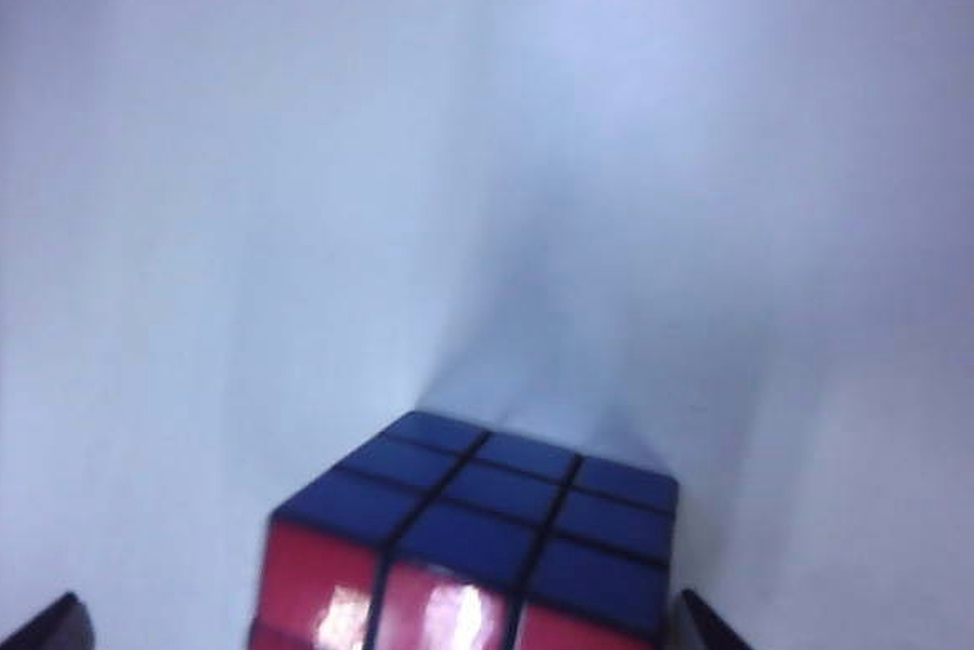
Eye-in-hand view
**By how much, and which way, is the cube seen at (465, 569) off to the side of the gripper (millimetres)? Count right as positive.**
11

